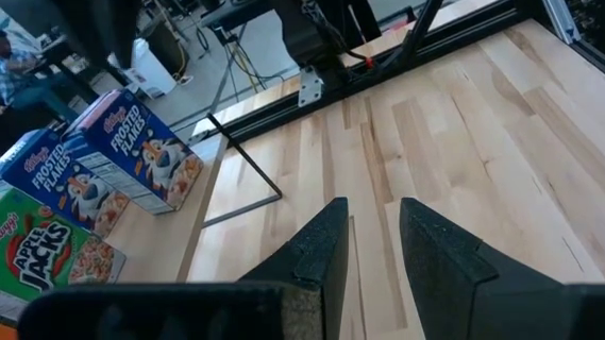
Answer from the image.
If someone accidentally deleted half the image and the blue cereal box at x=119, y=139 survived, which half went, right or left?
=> right
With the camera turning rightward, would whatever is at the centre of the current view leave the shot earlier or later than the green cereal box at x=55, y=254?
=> later
